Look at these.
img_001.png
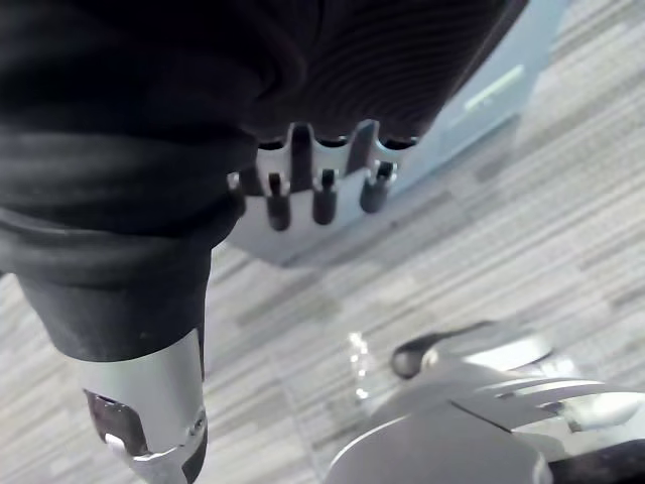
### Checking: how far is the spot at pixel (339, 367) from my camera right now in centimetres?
~56.2 cm.

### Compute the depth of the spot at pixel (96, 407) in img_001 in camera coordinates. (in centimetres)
~10.8 cm.

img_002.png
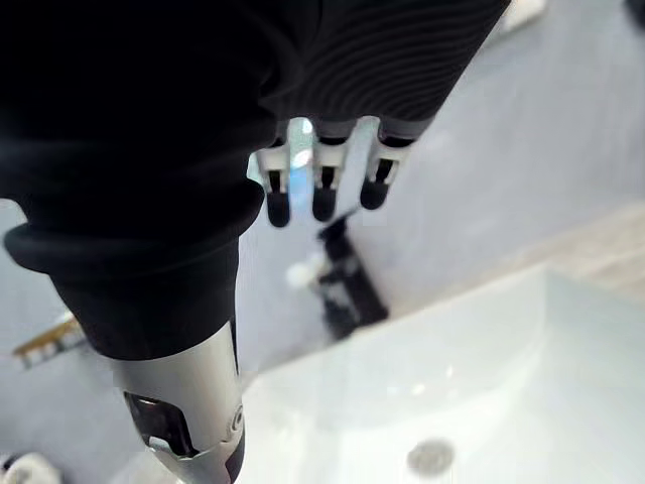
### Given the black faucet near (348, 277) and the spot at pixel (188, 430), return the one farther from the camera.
The black faucet near (348, 277).

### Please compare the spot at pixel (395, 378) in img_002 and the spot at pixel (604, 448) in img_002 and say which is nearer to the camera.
The spot at pixel (604, 448) in img_002.

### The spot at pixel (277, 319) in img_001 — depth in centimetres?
~62.1 cm.

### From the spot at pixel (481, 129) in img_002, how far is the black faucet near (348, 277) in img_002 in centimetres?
~31.2 cm.

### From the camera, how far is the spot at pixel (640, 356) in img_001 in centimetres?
~41.9 cm.

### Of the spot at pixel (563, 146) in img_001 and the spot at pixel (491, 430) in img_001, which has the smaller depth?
The spot at pixel (491, 430) in img_001.

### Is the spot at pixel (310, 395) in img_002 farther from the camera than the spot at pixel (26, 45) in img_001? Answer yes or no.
Yes.

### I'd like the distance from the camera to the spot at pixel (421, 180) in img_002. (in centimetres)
~50.6 cm.

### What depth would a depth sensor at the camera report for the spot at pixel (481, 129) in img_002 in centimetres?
~47.1 cm.

